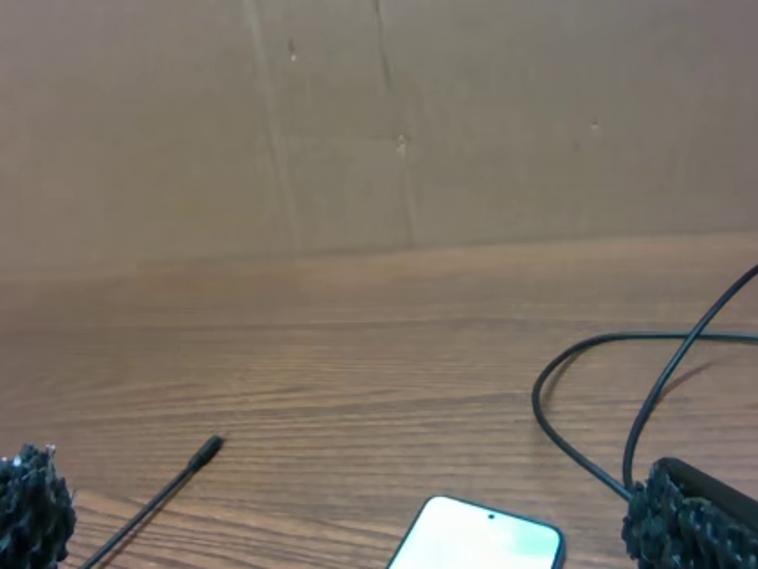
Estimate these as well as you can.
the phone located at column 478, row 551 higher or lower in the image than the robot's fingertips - Lower.
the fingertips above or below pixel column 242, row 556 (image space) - Above.
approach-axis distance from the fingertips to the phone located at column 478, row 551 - 126 mm.
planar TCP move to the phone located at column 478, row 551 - Right 55 mm, down 166 mm.
